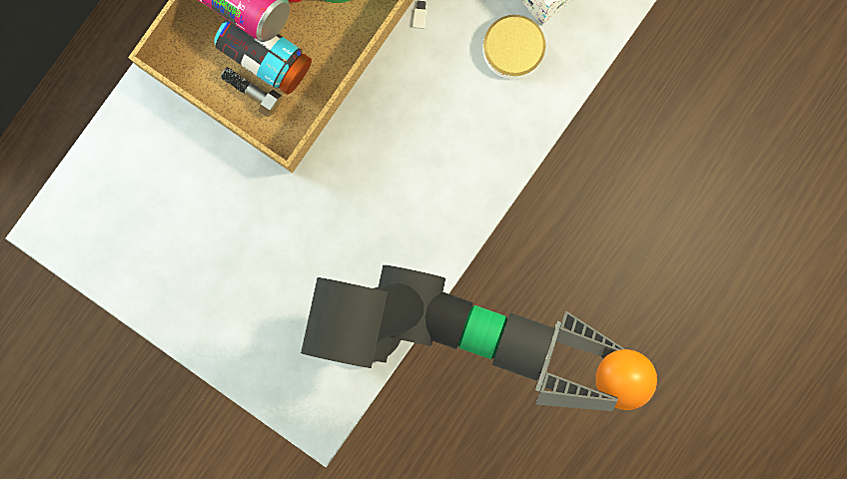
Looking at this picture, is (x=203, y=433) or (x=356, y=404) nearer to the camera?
(x=356, y=404)

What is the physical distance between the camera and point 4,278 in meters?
2.951

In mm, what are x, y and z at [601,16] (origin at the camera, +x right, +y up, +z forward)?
(247, 310, 2159)

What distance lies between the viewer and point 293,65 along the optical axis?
6.853 ft

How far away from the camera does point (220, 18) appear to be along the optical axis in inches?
84.83

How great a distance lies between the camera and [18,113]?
2.970 m

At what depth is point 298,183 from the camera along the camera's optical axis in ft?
7.033

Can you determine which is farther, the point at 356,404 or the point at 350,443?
the point at 350,443

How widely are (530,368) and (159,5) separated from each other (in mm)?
1508

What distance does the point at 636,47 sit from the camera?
9.776ft

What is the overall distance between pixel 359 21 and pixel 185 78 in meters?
0.253

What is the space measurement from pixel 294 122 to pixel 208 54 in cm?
15.2

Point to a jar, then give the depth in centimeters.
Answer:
(265, 57), 208.7 centimeters

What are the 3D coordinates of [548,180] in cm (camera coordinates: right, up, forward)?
(23.9, 11.3, 296.4)

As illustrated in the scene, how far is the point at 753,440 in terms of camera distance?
2934 mm

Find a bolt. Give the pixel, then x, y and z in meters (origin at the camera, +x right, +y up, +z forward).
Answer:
(253, 92), at (-0.232, 0.201, 2.123)

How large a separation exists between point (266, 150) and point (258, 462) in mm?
1019

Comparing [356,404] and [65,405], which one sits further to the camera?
[65,405]

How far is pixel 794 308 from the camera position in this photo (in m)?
2.949
